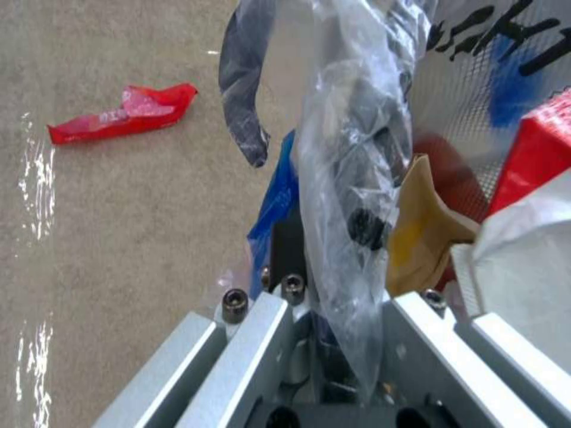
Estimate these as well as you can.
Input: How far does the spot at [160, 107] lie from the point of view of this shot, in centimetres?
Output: About 51.5 centimetres
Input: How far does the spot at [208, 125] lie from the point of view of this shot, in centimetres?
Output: About 57.0 centimetres
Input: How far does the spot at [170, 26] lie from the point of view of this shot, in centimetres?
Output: About 63.1 centimetres
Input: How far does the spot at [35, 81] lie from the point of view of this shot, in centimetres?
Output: About 48.7 centimetres
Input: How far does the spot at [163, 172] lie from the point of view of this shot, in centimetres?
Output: About 50.5 centimetres
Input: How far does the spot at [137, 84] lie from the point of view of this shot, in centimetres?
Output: About 54.9 centimetres
